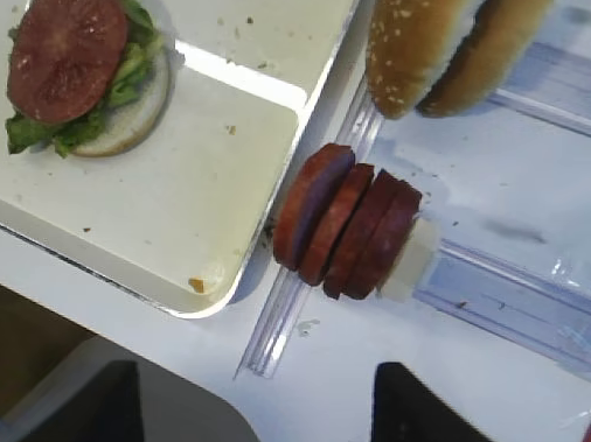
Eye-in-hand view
The alignment correction needed for the tomato slice @ column 71, row 37 in the gripper's own frame is 9.7 cm to the left and 6.6 cm up.
For the fingertips to be even with the tomato slice @ column 71, row 37, the arm must advance 22.8 cm.
